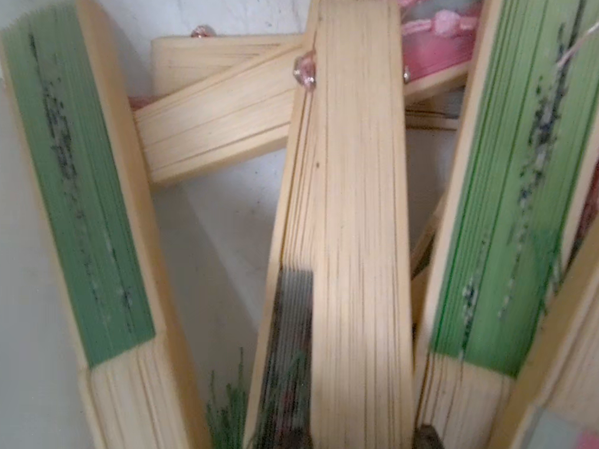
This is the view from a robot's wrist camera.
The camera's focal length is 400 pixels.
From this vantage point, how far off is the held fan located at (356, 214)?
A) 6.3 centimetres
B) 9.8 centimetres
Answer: B
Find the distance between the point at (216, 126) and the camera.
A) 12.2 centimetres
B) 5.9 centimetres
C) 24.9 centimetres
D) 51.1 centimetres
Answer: A
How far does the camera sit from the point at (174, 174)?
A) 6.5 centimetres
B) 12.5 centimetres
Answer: B
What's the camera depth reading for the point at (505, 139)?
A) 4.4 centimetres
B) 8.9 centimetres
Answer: B
